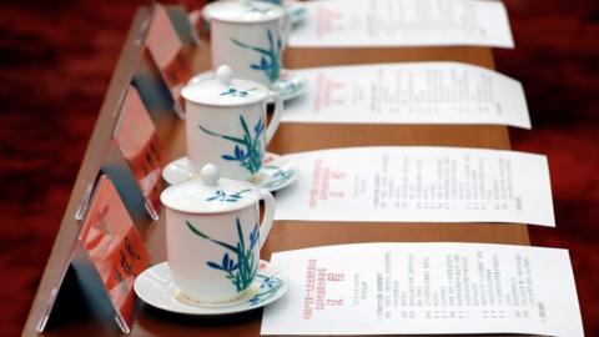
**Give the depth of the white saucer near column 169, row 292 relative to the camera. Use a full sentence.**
The white saucer near column 169, row 292 has a depth from the camera of 1.75 m.

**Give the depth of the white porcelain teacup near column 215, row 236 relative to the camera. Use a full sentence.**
The white porcelain teacup near column 215, row 236 has a depth from the camera of 1.70 m.

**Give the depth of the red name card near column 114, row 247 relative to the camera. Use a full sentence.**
The red name card near column 114, row 247 has a depth from the camera of 1.73 m.

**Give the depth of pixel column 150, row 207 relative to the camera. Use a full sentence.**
Pixel column 150, row 207 has a depth from the camera of 1.96 m.

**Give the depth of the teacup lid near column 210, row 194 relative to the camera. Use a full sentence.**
The teacup lid near column 210, row 194 has a depth from the camera of 1.72 m.

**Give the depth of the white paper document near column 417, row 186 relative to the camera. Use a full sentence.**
The white paper document near column 417, row 186 has a depth from the camera of 2.07 m.

